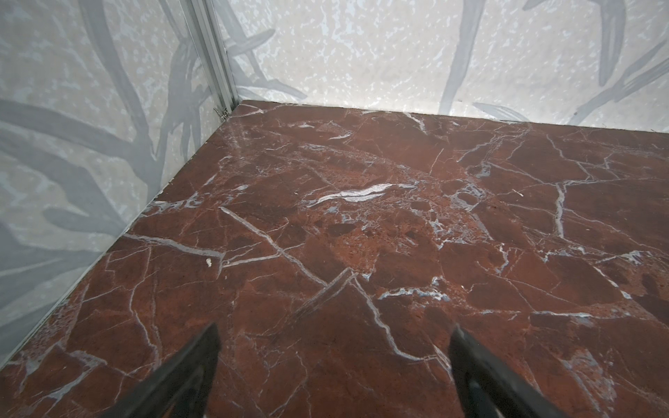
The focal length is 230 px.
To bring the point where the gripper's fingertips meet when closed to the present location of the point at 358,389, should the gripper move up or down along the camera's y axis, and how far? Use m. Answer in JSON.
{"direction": "down", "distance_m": 0.057}

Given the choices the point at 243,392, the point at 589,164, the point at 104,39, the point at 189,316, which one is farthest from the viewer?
the point at 589,164

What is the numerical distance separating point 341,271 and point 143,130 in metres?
0.311

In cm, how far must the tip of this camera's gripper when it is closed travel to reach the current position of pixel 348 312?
8.9

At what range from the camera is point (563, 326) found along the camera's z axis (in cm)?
17.1

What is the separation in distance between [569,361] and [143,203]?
1.493 feet

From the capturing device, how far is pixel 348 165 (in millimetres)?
293

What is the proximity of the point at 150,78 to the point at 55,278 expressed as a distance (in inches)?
9.40

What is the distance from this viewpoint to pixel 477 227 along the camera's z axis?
23.0 centimetres

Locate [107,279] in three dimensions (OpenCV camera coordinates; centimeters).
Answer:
(-19.1, 5.6, 19.8)

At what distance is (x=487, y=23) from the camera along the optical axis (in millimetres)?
322

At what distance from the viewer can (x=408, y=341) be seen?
166mm

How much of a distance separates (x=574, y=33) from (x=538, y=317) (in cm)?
36.8

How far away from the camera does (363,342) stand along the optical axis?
6.54 inches

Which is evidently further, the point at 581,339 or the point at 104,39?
the point at 104,39

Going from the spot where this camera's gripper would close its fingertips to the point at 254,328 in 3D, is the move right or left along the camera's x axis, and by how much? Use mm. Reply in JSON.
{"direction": "left", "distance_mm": 57}

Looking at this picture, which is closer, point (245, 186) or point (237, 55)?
point (245, 186)

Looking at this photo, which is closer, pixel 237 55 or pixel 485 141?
pixel 485 141

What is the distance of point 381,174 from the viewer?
282 mm

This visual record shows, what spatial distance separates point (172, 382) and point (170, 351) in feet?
0.398

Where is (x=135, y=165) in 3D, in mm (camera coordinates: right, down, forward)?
(-252, -52, 299)

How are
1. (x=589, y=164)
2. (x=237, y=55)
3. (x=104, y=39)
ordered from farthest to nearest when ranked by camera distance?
(x=237, y=55) → (x=589, y=164) → (x=104, y=39)

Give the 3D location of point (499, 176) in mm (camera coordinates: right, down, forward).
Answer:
(197, -35, 278)

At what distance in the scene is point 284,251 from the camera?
0.703 feet

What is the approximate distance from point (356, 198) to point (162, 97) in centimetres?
30.4

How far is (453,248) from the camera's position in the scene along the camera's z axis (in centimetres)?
21.5

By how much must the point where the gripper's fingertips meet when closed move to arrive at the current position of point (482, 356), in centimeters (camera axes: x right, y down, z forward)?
(4.8, -0.7, -1.9)
